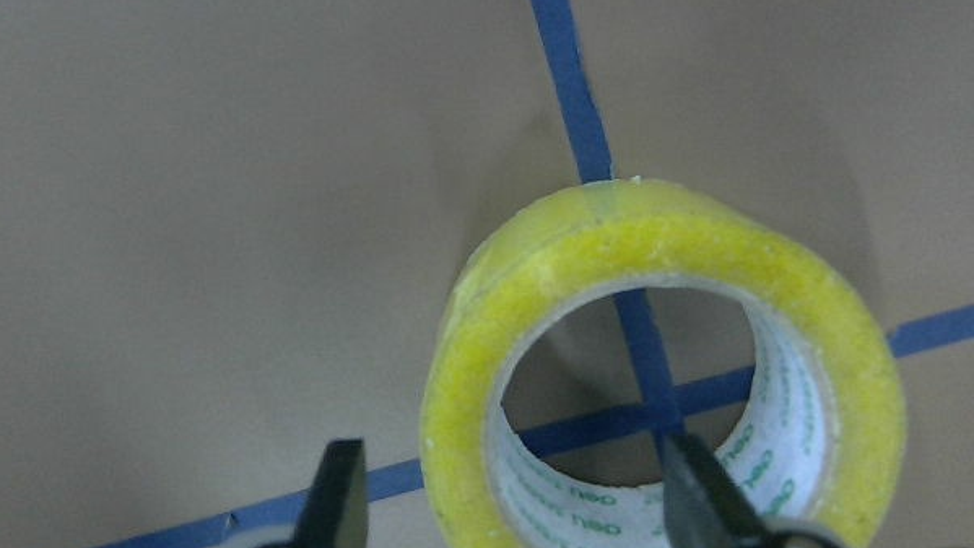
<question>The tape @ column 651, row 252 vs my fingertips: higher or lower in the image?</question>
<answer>Higher</answer>
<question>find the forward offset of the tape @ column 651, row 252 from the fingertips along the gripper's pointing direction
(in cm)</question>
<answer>About 1.5 centimetres</answer>
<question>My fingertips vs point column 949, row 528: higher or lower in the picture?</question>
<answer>Higher</answer>
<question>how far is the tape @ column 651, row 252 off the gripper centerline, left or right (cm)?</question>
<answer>Right: 3.2 centimetres</answer>
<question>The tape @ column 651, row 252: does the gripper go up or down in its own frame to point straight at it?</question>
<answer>Up</answer>
